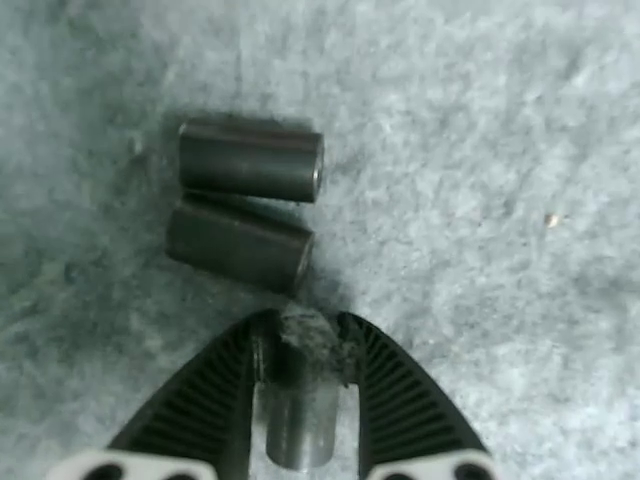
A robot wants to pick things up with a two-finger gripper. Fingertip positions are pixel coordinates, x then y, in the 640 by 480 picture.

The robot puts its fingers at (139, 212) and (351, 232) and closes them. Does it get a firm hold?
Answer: Yes

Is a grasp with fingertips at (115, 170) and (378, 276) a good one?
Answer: Yes

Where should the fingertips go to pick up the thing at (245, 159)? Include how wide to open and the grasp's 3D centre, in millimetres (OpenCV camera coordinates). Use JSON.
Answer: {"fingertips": [[133, 194], [361, 221]], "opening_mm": 58, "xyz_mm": [-21, -8, 114]}

